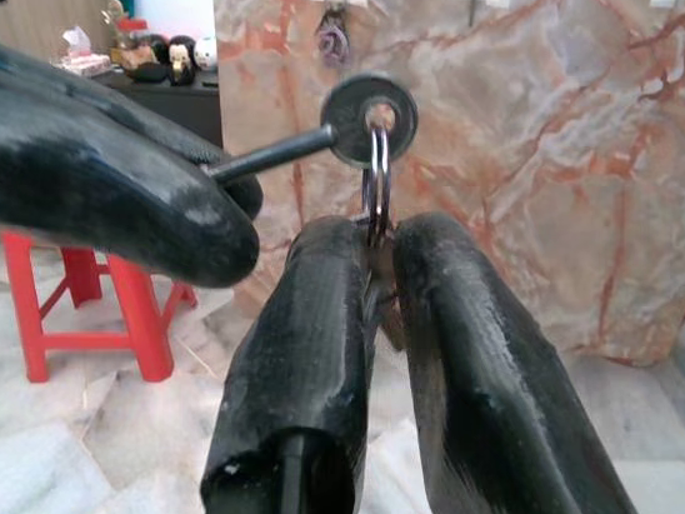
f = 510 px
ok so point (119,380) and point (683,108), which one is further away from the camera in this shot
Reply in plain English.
point (119,380)
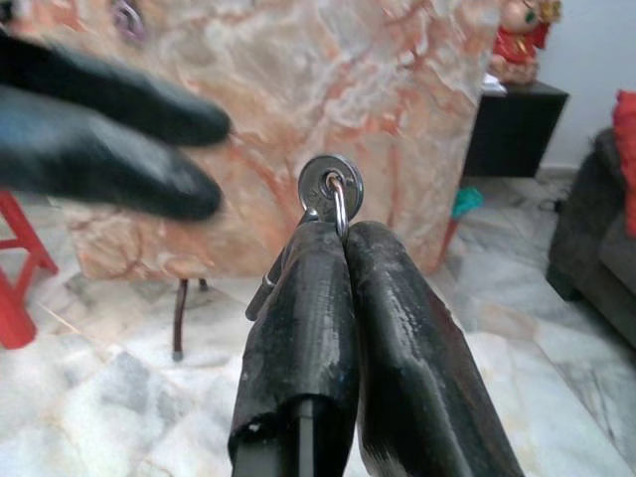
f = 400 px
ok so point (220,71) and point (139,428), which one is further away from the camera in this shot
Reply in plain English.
point (139,428)
